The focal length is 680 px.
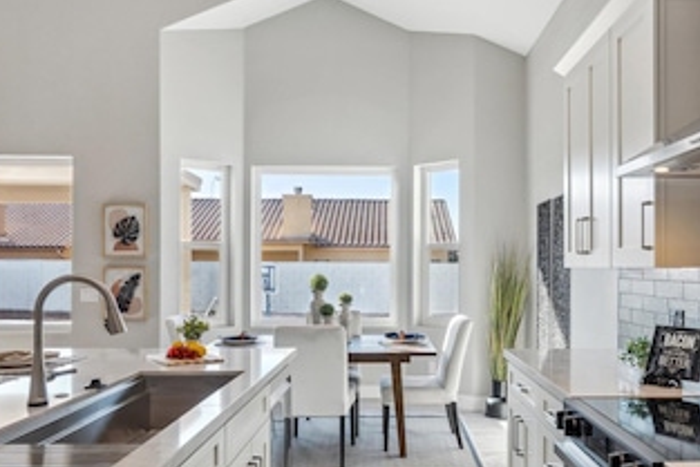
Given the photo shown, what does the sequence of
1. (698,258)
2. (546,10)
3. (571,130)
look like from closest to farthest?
(698,258), (571,130), (546,10)

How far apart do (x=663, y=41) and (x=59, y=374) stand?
95.5 inches

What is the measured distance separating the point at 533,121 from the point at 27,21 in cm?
430

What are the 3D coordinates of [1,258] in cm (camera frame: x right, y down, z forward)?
(-288, 22, 598)

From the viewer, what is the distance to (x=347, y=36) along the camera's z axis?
22.4ft

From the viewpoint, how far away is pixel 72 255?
19.1 feet

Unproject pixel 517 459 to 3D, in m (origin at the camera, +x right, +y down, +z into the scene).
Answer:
(0.82, 1.10, 3.18)

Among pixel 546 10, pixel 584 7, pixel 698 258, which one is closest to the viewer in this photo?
pixel 698 258

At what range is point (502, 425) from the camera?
5.53 metres

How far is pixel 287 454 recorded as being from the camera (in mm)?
3342

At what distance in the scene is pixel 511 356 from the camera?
10.9 feet

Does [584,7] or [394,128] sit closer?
[584,7]

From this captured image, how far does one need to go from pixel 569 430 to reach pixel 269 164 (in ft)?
17.0

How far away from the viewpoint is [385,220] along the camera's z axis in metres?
6.84

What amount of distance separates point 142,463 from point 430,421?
4455mm

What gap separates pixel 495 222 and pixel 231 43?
3.03 metres

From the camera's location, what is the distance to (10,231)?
6.02 m

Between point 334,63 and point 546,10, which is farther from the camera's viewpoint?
point 334,63

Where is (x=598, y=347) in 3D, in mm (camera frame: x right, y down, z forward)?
(1478, 676, 3873)

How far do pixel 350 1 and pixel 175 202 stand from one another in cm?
252

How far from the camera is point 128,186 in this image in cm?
583

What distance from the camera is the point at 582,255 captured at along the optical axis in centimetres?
296
